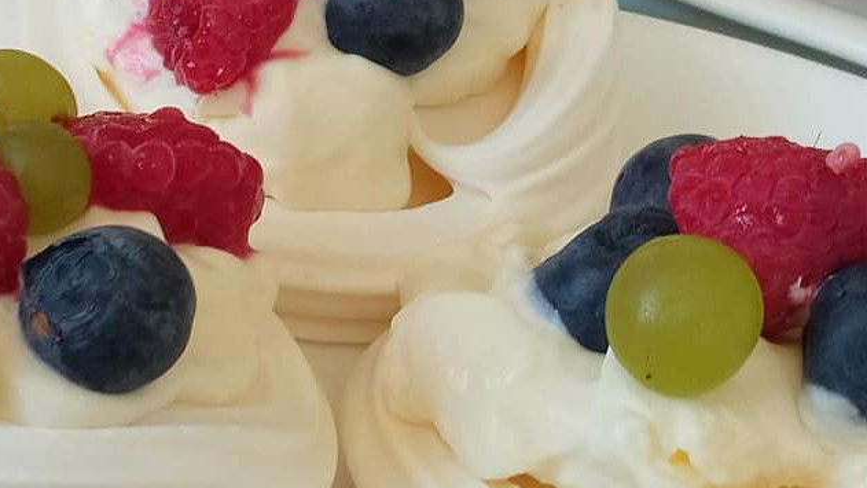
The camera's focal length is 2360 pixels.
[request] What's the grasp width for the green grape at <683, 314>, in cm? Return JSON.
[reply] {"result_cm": 1.4}
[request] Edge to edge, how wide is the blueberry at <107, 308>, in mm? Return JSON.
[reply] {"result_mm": 14}
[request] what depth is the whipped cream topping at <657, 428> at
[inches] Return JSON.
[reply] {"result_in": 8.3}
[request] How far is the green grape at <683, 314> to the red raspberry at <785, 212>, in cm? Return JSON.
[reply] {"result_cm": 1.7}
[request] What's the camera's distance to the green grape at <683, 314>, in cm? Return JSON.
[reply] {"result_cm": 20.5}
